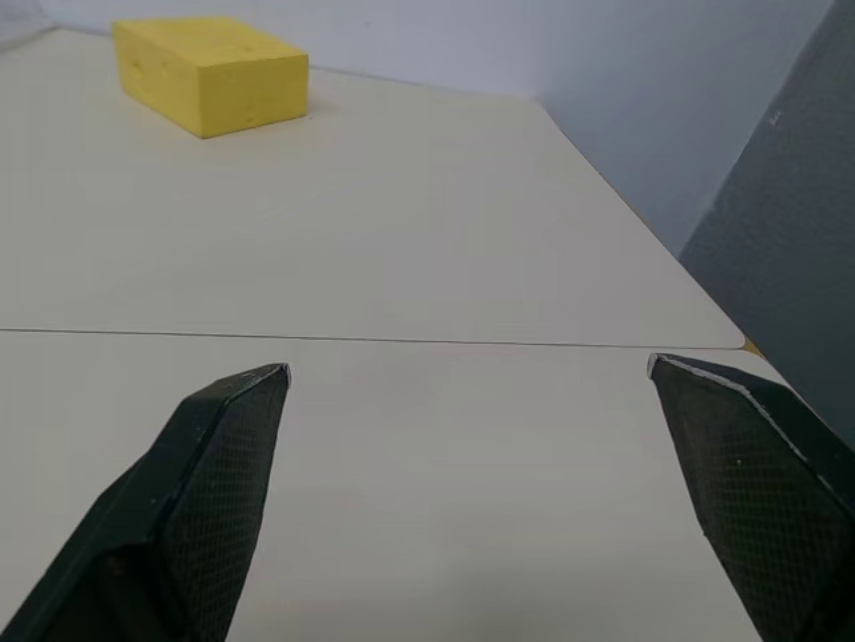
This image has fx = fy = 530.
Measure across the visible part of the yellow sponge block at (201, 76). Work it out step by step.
Real span ≈ 13.8 cm
Opposite edges: (121, 80), (308, 73)
Span in the image = √((308 − 121)² + (80 − 73)²) = 187 px
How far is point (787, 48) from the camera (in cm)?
61.5
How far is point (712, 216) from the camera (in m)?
0.744
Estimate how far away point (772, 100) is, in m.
0.654
